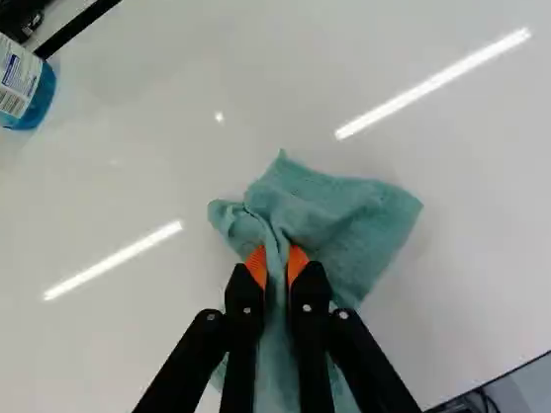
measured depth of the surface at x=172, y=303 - 23.2 cm
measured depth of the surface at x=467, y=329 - 17.6 cm
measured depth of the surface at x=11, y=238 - 29.3 cm
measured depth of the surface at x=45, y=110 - 33.5 cm
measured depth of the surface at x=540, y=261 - 17.5 cm
